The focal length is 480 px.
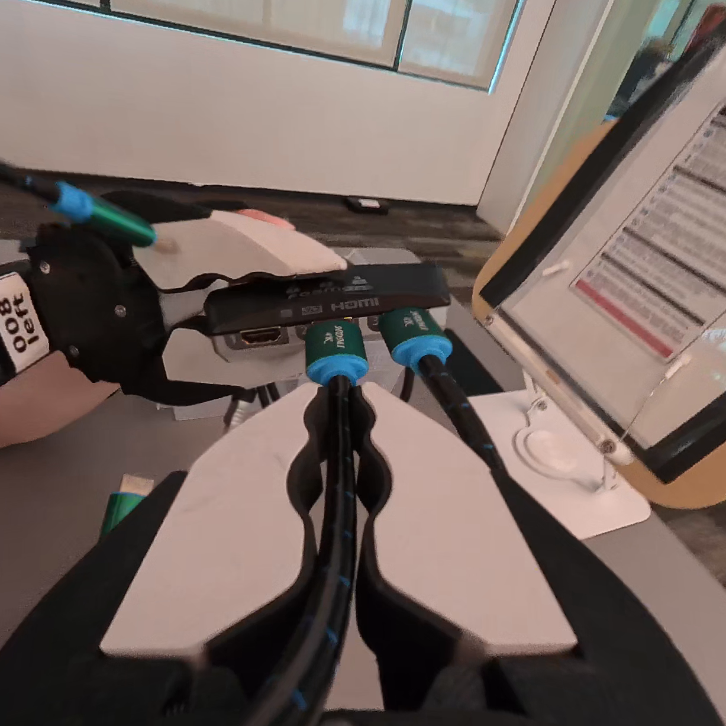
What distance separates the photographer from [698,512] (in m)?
1.664

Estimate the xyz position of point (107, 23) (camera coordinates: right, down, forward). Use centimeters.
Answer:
(-118.6, -153.0, 234.8)

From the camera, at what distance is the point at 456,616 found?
0.211ft

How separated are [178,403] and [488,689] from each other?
0.203m

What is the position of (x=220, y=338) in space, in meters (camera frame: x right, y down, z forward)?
(-0.060, -0.009, 0.201)

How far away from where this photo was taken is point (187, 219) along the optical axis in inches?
7.62

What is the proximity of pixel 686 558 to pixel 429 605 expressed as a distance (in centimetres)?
59.3

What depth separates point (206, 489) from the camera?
0.087 metres

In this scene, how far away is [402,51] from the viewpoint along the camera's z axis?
3039 mm

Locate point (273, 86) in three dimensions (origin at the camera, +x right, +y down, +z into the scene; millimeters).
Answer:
(-501, -1477, 2790)

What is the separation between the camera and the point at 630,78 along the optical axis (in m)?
3.310

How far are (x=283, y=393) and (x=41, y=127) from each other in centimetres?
269.1

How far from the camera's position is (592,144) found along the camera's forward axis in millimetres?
521

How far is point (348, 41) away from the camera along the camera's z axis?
288.6 centimetres

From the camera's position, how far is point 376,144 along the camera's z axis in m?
3.223
